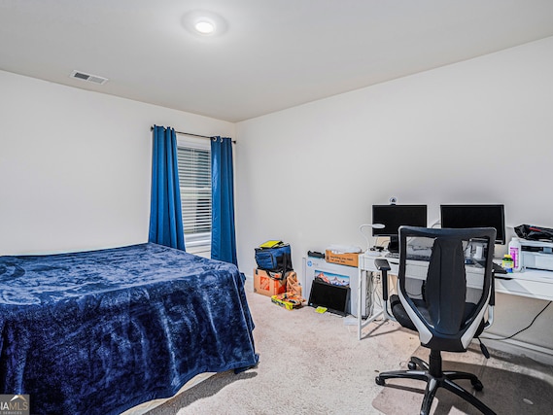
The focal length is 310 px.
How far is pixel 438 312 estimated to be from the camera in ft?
5.56

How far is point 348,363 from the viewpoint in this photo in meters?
2.32

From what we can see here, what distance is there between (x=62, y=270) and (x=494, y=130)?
12.0 feet

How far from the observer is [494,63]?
99.2 inches

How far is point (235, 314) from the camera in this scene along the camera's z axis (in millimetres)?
2237

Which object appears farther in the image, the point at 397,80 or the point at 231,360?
the point at 397,80

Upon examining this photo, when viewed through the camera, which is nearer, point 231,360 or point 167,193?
point 231,360

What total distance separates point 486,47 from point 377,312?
2610 mm

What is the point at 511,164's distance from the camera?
2.45 metres

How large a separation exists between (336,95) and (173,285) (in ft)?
8.93

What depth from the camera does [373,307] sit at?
3296 mm

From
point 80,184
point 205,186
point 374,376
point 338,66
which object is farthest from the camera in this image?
point 205,186

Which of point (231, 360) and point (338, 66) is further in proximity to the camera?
point (338, 66)

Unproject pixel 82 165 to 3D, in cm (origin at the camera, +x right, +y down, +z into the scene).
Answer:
(-210, -45, 335)

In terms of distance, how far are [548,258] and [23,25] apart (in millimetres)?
3852

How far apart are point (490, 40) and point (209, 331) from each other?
117 inches

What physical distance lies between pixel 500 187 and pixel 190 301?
2.58 metres

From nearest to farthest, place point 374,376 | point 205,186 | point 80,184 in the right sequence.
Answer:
point 374,376 < point 80,184 < point 205,186

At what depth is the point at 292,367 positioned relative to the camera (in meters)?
2.28

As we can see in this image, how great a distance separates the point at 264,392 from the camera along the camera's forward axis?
6.58 feet

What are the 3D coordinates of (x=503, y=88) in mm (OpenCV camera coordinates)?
(1844, -961, 2479)

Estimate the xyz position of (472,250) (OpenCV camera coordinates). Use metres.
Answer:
(1.09, 0.24, 1.69)

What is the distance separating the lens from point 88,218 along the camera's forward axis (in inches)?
133
